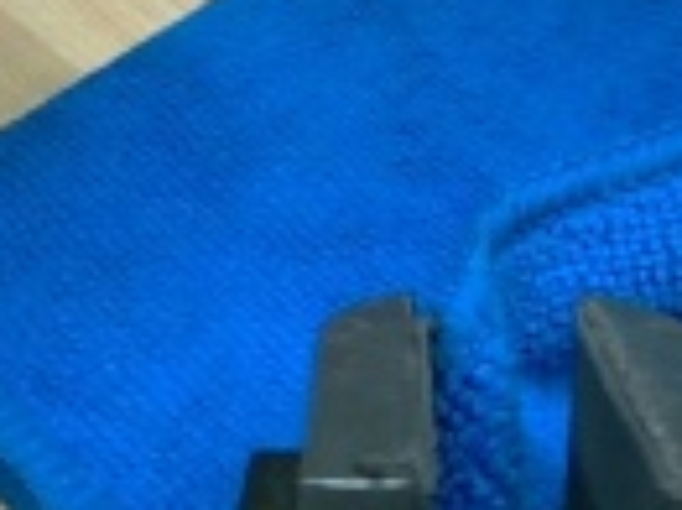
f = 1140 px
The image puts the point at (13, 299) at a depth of 16 cm.
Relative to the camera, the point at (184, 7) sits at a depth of 21 cm.
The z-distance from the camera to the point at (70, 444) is 14 cm.
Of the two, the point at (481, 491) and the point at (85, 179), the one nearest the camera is the point at (481, 491).
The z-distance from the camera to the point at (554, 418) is 13 cm.
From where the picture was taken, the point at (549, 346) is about 13 cm away.
